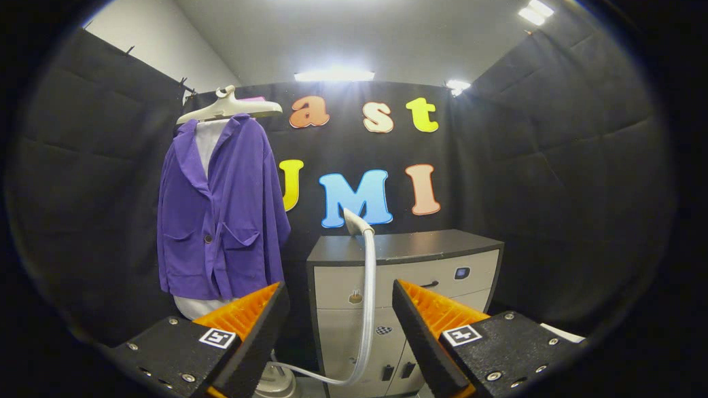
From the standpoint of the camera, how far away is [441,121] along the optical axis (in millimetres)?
1209

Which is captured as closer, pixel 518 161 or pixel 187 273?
pixel 187 273

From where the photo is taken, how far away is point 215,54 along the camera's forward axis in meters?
1.988

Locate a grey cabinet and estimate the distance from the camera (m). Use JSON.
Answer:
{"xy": [441, 262], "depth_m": 0.512}

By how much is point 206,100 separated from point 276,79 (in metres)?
2.538

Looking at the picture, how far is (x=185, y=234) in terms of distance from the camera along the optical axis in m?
0.482

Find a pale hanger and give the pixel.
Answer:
[229, 107]

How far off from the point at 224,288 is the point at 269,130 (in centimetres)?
101.9

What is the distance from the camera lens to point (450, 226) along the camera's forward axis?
43.72 inches

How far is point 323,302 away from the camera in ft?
1.628

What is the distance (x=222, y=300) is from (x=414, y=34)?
10.606 feet

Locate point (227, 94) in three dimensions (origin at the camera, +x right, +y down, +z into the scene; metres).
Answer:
(-0.412, -0.393, 0.567)

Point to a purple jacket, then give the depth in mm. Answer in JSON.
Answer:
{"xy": [222, 211], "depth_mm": 481}

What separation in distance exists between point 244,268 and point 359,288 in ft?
0.943

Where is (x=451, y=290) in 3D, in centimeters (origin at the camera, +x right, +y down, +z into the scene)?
(26.3, 28.1, 51.0)

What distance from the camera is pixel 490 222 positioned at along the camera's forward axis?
95.4 cm

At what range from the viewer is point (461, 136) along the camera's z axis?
1161 mm

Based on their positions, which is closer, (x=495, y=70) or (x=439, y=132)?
(x=495, y=70)

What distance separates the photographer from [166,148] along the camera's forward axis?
0.944 meters

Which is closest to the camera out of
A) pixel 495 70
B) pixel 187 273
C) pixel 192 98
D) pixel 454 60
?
pixel 187 273
